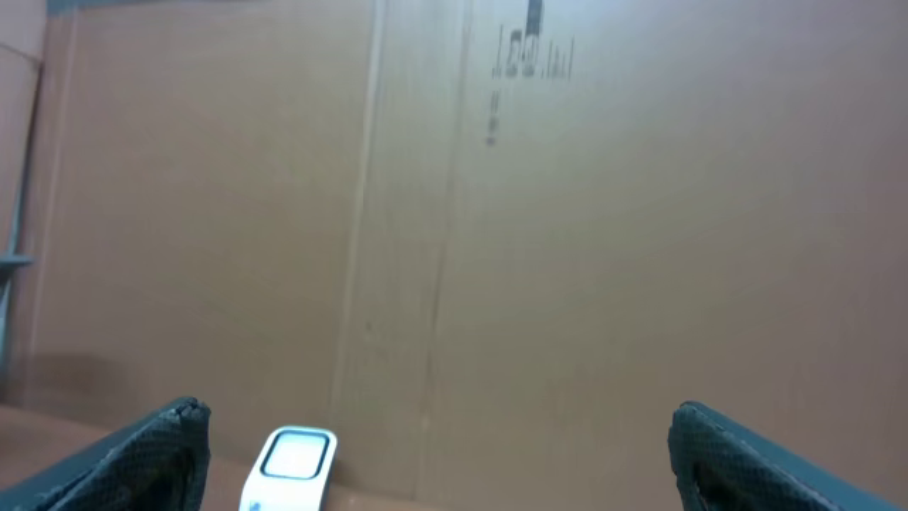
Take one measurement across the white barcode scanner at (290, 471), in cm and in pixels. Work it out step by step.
True span ≈ 9.0 cm
Opposite edges: (256, 464), (328, 479)
Span in the image = √((328 − 256)² + (479 − 464)²) = 74 px
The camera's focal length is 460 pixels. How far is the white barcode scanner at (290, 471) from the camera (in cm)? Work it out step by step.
Distance from the camera = focal length × true span / span in the image = 460 × 9.0 / 74 = 55.9 cm
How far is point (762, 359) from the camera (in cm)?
55.2
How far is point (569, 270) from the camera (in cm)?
60.9
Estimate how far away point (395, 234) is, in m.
0.668
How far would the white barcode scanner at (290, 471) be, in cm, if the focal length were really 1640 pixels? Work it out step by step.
Distance from the camera = focal length × true span / span in the image = 1640 × 9.0 / 74 = 199.5 cm
